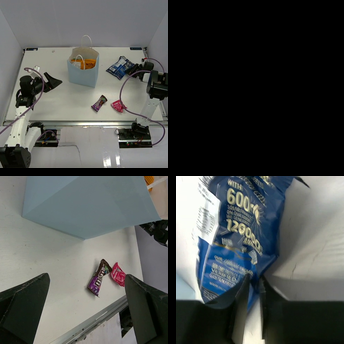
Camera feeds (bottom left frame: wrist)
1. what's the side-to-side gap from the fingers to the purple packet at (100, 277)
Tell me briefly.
3.5 cm to the right.
